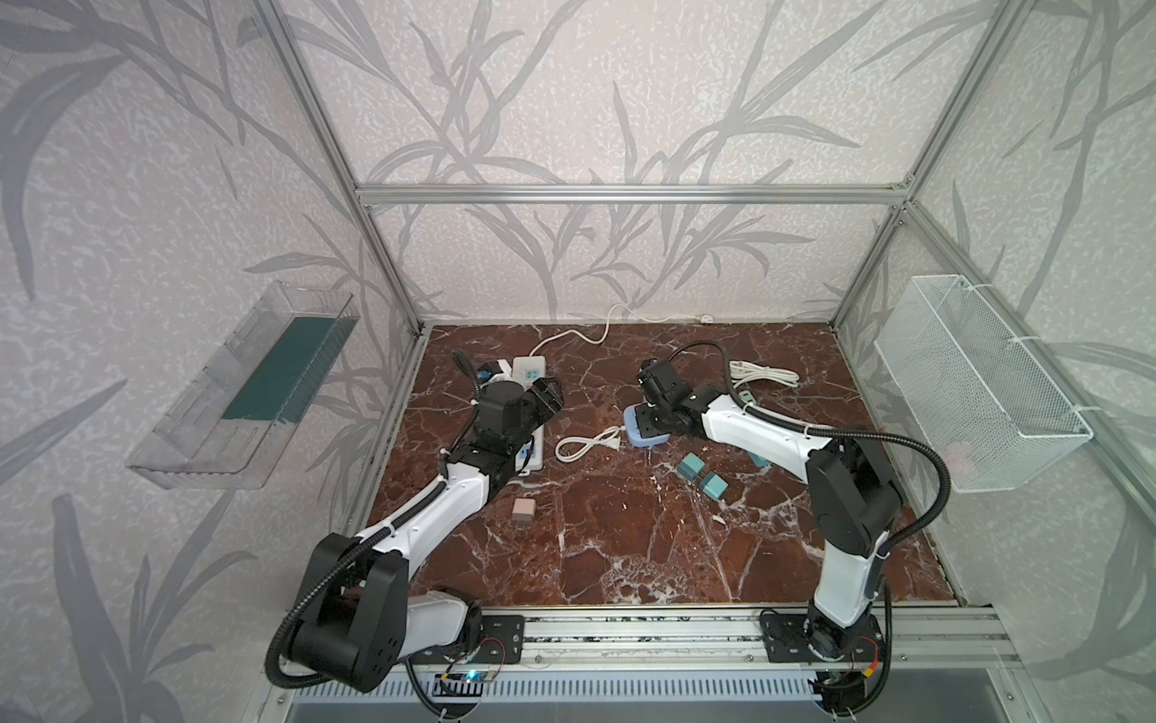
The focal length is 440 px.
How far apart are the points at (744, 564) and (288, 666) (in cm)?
80.7
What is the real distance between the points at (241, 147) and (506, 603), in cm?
87.2
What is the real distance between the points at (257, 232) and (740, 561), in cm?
102.6
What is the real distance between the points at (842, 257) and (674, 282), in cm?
42.6
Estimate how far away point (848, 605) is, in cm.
61.0
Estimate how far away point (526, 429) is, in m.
0.738
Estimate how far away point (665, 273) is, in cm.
117.8
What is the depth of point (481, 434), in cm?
66.9
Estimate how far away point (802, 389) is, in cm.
111.2
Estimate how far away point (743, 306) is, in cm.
126.6
